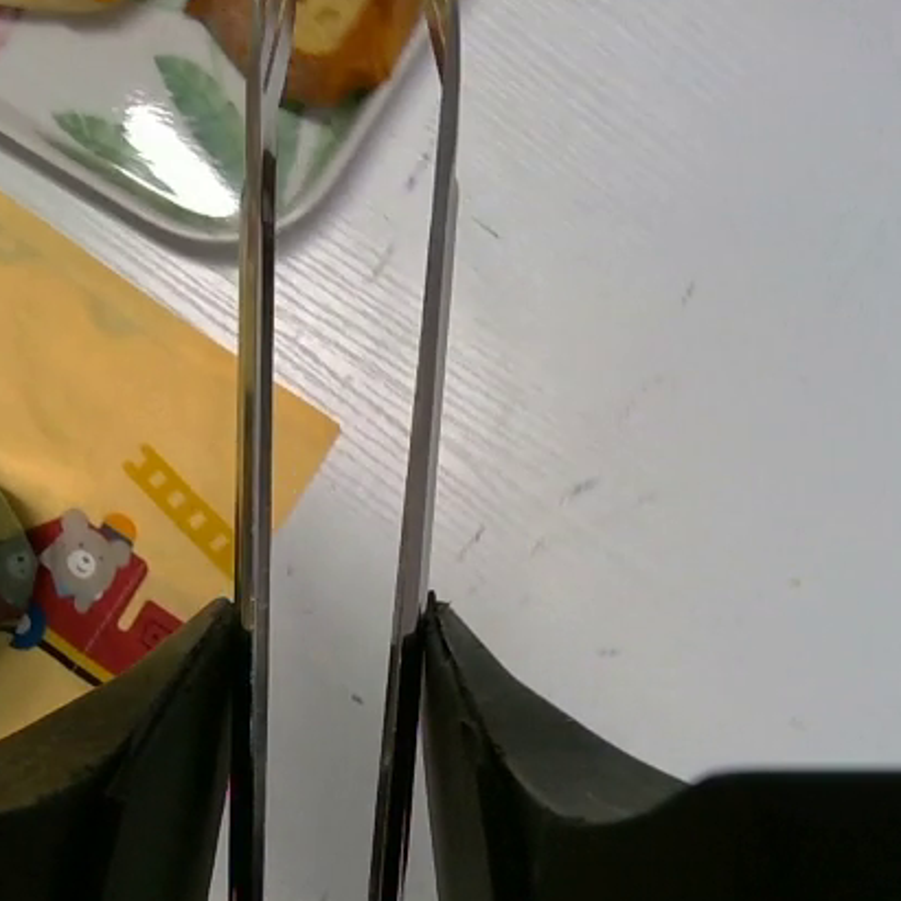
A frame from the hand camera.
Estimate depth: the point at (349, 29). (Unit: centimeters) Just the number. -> 26.3
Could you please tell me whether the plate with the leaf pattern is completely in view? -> No, the plate is cut off by the edge of the photo.
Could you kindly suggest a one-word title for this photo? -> Tabletop
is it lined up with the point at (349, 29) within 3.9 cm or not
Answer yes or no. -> Yes
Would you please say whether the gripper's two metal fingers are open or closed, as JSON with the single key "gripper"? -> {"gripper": "open"}
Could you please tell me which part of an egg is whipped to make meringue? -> The egg white
